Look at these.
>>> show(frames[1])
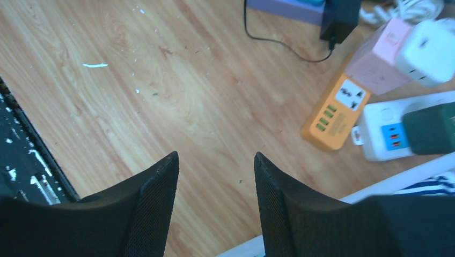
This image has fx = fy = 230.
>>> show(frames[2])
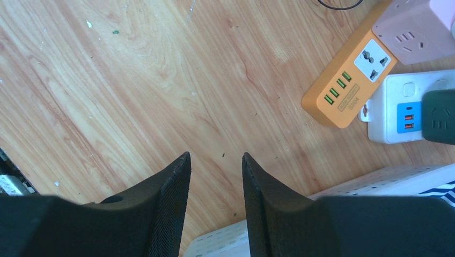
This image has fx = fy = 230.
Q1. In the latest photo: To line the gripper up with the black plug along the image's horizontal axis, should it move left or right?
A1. right

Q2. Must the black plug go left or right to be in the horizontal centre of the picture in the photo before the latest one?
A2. left

